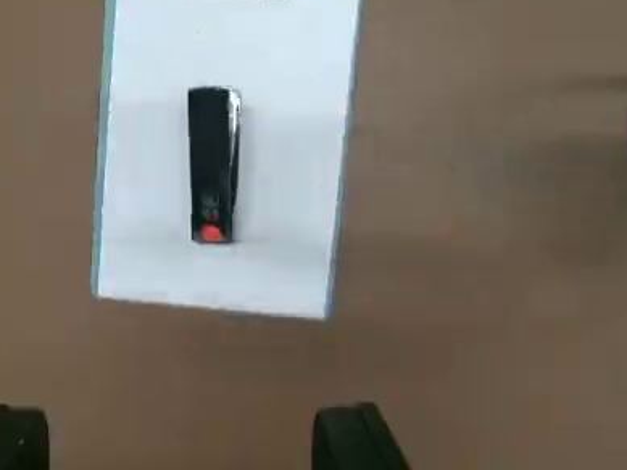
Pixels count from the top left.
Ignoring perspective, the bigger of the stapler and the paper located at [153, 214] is the paper.
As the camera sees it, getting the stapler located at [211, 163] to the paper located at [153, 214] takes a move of 5.4 cm to the left, 4.2 cm down and 5.8 cm forward.
